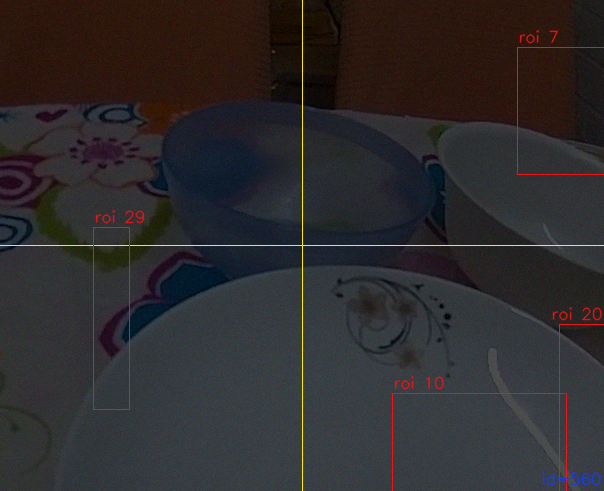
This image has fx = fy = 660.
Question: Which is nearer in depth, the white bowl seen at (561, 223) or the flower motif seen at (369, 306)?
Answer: flower motif

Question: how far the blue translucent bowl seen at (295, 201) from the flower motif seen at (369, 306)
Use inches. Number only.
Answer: 3.3

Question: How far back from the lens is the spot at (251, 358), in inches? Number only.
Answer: 7.4

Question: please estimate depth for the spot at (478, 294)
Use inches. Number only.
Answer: 8.5

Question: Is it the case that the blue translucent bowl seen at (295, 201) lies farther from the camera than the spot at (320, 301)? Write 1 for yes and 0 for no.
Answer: 1

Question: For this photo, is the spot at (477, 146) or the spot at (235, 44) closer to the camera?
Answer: spot at (477, 146)

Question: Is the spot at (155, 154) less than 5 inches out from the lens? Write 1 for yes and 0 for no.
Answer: 0

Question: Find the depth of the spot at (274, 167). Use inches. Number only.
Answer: 11.1

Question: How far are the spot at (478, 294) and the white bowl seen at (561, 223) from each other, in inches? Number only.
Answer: 4.5

